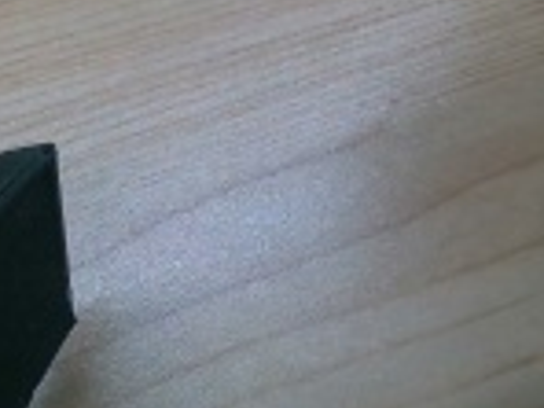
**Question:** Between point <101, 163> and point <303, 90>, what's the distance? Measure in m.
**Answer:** 0.035

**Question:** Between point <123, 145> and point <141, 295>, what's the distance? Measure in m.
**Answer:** 0.025

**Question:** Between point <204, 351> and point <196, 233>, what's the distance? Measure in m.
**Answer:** 0.018

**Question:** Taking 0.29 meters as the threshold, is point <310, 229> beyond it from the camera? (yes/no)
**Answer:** no

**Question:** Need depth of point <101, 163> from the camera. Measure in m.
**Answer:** 0.124

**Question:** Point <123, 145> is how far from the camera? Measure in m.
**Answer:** 0.126

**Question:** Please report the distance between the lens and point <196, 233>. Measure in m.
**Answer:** 0.120

